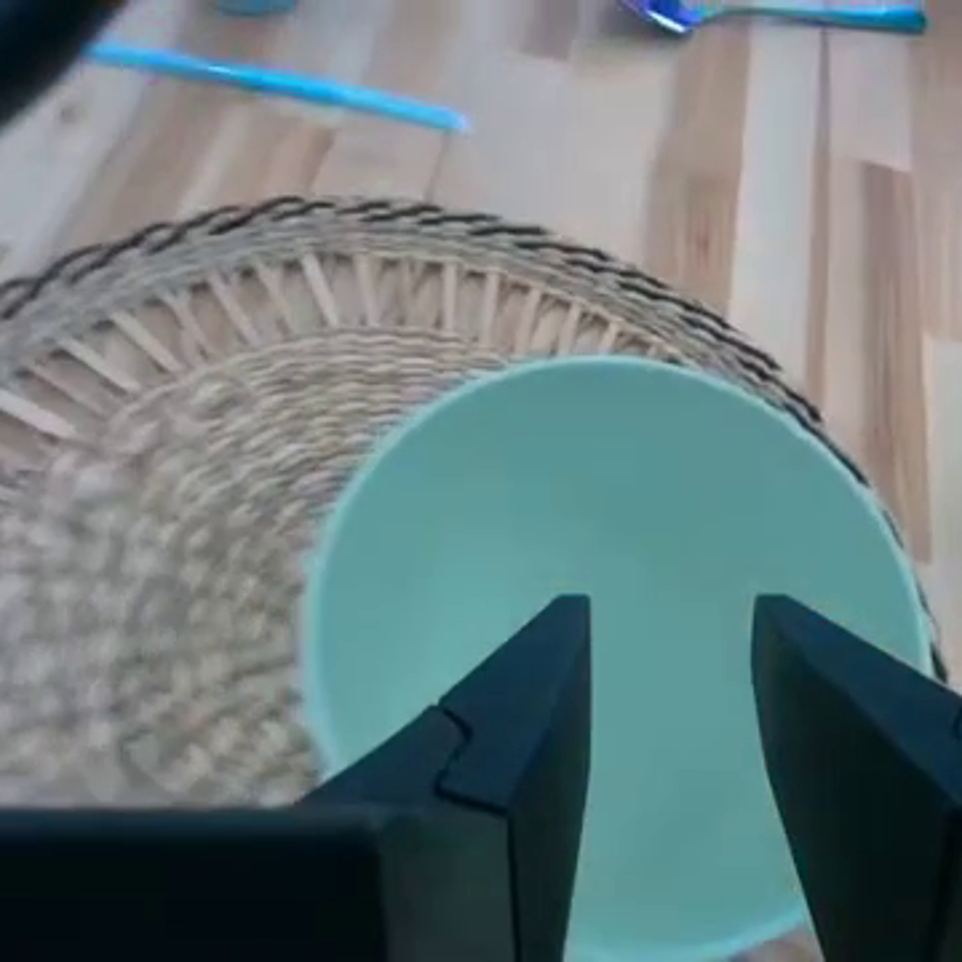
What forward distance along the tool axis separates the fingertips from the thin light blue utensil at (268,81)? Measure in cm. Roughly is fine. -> 32
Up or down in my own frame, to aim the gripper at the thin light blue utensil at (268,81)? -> up
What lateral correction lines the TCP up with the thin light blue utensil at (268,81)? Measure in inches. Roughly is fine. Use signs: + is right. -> -6
